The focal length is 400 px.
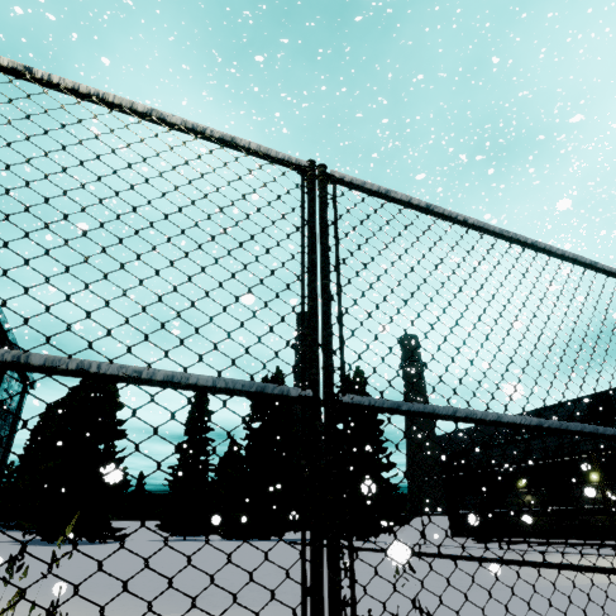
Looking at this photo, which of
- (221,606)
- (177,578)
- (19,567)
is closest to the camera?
(19,567)

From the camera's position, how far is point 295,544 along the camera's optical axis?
21.9 m

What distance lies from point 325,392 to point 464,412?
2.94 ft

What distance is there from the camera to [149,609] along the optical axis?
1.36 meters

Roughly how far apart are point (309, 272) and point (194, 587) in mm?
6566

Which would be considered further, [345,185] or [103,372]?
[345,185]

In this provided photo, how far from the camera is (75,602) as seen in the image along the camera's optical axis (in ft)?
16.4

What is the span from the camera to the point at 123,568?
9255 mm

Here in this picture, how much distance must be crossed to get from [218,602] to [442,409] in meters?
4.73

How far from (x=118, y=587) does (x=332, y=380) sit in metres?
6.85

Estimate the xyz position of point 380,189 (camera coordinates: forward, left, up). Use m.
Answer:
(3.01, -0.52, 0.84)

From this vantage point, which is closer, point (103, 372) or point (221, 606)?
point (103, 372)

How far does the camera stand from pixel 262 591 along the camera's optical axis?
19.8 feet

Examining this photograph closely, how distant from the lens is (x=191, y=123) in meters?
2.53

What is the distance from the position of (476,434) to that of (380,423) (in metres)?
53.5

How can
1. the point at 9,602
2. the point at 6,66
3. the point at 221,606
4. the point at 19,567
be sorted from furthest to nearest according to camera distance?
the point at 221,606, the point at 6,66, the point at 19,567, the point at 9,602

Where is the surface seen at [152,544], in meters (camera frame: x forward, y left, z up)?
(21.77, 8.84, -13.47)

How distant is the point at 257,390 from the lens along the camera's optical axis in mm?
1903

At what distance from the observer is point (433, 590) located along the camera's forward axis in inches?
245

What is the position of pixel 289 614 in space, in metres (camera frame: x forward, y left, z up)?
(3.68, 0.18, -2.96)

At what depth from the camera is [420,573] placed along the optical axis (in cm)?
846

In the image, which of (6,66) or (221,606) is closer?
(6,66)

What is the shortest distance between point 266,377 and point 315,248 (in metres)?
33.7
